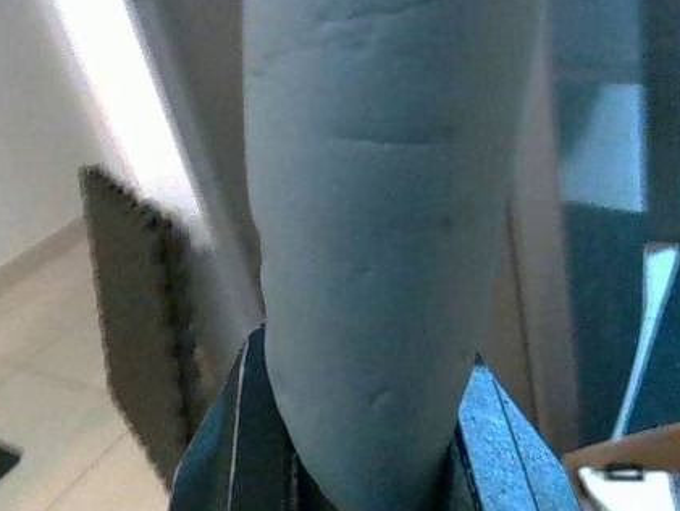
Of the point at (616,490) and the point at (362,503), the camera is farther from the point at (616,490).
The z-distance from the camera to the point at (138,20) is 0.859 m.
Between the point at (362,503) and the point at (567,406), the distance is 0.897 m.
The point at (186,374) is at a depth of 0.991 m.
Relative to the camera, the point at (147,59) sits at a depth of 0.877 m.
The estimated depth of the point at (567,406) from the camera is 0.897 m.
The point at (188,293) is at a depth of 0.960 m.
